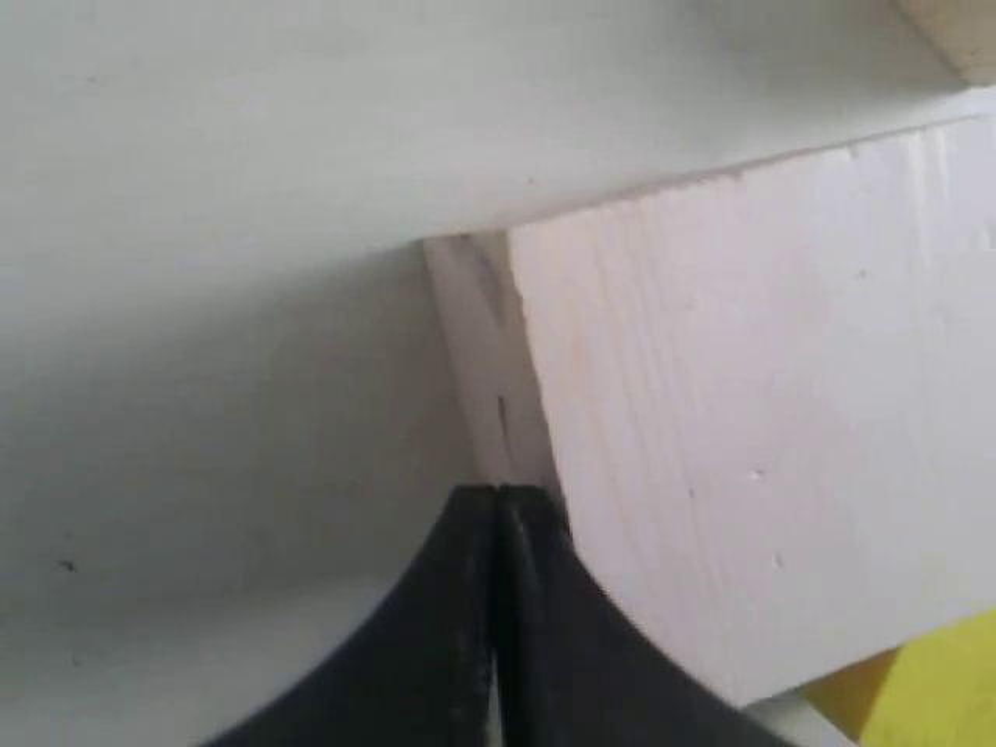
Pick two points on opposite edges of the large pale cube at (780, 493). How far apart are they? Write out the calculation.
True size ≈ 7.4 cm
Opposite edges: (709, 179), (822, 675)
Size in the image = sqrt((822 - 709)^2 + (675 - 179)^2) = 509 px
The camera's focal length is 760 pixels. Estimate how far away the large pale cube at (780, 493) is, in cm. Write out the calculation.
Distance = focal length * true size / size in the image = 760 * 7.4 / 509 = 11.0 cm
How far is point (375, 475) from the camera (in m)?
0.175
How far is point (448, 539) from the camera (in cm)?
9.6
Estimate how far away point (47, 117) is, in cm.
15.2
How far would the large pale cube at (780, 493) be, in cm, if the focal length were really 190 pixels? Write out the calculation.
Distance = focal length * true size / size in the image = 190 * 7.4 / 509 = 2.8 cm
